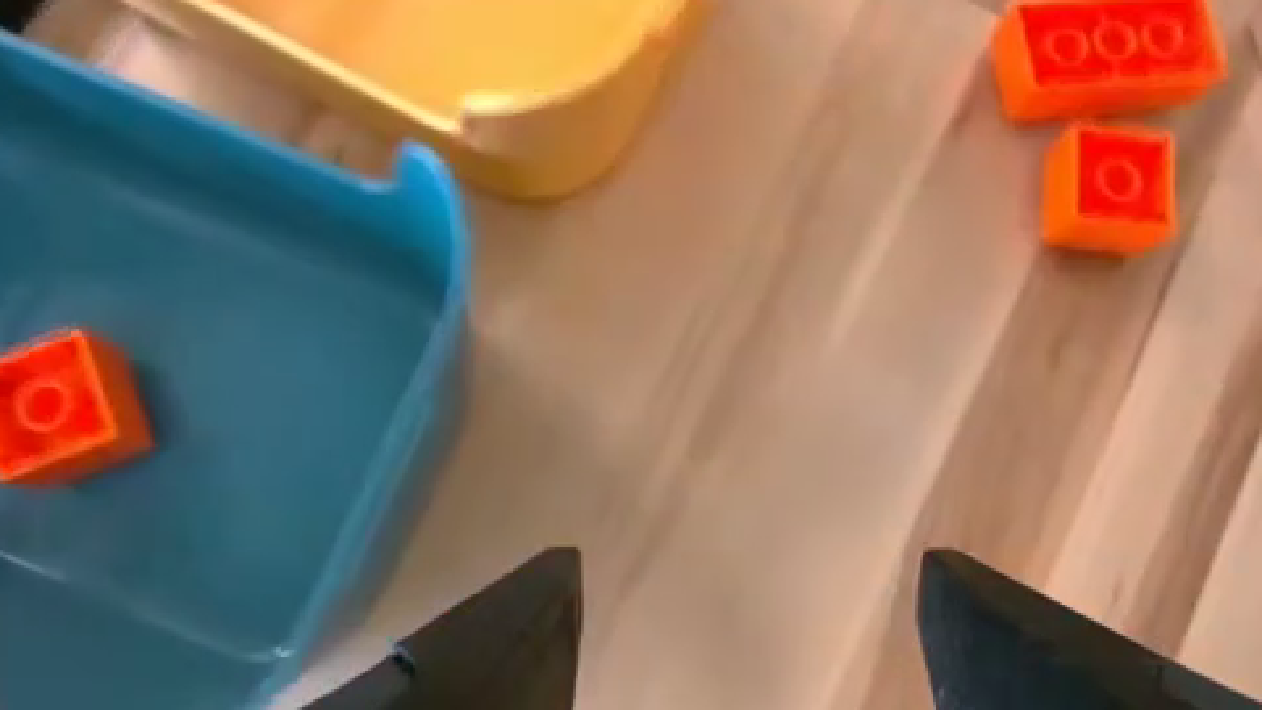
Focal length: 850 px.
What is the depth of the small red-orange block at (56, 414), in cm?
22.5
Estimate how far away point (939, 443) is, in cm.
26.2
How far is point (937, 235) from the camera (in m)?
0.274
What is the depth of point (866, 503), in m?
0.257
